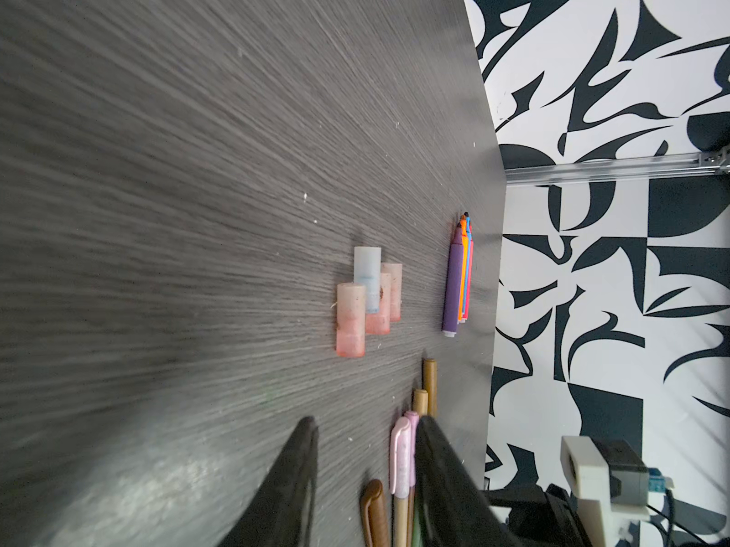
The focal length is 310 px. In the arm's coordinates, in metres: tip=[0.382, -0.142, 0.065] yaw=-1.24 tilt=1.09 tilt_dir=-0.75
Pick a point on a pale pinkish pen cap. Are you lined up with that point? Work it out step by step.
Pale pinkish pen cap: at (400, 436)
Spot straight below the gripper: (247, 397)
Gap right in the image ≈ 0.133 m
Gap up in the image ≈ -0.080 m
Image right, in the arm's axes = (cos(yaw), sin(yaw)) = (cos(-1.24), sin(-1.24)) = (0.325, -0.946)
Image up, in the arm's axes = (-sin(yaw), cos(yaw)) = (0.946, 0.325)
Move = gap right · image right + gap up · image up = 0.133 · (0.325, -0.946) + (-0.080) · (0.946, 0.325) = (-0.032, -0.152) m
Target = tip + move = (0.382, -0.142) + (-0.032, -0.152) = (0.350, -0.294) m
Length of the move = √((-0.032)² + (-0.152)²) = 0.155 m
Lined up (within 0.02 m)? 0.155 ≥ 0.02, so no
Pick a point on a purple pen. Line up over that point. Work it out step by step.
Purple pen: at (455, 257)
Spot straight below the gripper: (247, 397)
Gap right in the image ≈ 0.280 m
Gap up in the image ≈ 0.046 m
Image right, in the arm's axes = (cos(yaw), sin(yaw)) = (cos(-1.24), sin(-1.24)) = (0.325, -0.946)
Image up, in the arm's axes = (-sin(yaw), cos(yaw)) = (0.946, 0.325)
Move = gap right · image right + gap up · image up = 0.280 · (0.325, -0.946) + 0.046 · (0.946, 0.325) = (0.135, -0.250) m
Target = tip + move = (0.382, -0.142) + (0.135, -0.250) = (0.517, -0.392) m
Length of the move = √(0.135² + (-0.250)²) = 0.284 m
Already lined up (within 0.02 m)? 0.284 ≥ 0.02, so no
